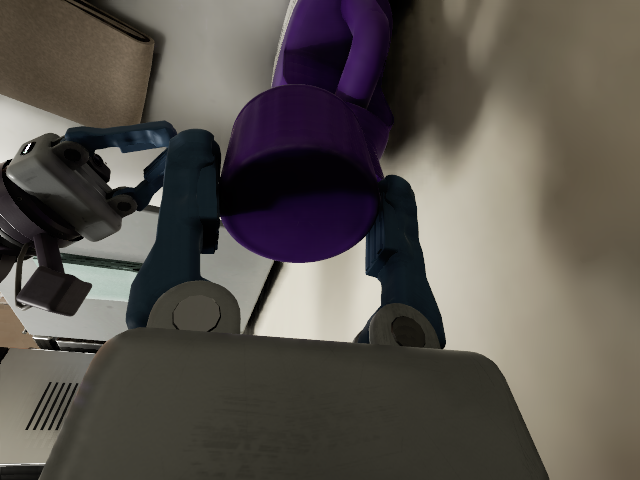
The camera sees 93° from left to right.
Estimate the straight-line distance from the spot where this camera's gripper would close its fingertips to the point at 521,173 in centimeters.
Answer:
13.1

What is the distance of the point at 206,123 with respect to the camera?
1.400 feet

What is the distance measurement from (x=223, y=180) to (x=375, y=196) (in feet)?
0.162

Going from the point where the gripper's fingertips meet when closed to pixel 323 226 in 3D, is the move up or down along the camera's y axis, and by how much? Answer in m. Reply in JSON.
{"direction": "down", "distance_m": 0.020}

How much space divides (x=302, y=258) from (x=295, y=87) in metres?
0.064

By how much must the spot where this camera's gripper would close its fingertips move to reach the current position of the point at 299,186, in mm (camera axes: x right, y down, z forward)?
(2, 7, -24)

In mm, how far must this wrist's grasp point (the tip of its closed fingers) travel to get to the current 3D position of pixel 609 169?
133

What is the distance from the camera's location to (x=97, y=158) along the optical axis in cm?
26.0

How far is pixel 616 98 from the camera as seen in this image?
0.133 metres

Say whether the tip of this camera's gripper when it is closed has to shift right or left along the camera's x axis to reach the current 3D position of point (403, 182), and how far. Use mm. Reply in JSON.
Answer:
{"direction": "right", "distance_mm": 40}

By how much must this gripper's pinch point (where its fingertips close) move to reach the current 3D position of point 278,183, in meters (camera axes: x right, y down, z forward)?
(-0.005, 0.007, -0.025)

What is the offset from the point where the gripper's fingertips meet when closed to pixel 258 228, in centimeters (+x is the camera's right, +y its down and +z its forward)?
(-1.4, 2.0, -1.1)

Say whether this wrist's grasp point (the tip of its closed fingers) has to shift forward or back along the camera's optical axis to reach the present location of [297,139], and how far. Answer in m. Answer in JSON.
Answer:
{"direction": "back", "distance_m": 0.034}

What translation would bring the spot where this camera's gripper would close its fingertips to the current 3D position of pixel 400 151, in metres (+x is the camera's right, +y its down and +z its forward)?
(0.089, -0.064, 0.182)

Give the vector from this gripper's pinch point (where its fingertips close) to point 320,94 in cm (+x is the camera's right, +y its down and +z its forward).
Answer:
(0.8, -2.8, -1.1)

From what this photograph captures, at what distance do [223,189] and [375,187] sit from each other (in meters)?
0.049

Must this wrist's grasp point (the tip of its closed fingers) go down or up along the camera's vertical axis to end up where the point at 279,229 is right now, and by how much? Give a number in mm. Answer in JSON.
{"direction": "down", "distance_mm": 21}

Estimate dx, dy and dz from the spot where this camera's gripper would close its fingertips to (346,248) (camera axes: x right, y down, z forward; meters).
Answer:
(0.019, 0.028, 0.000)

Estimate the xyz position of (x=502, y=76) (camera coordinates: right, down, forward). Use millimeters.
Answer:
(119, -106, 197)

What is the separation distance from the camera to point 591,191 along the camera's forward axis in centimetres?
13.5
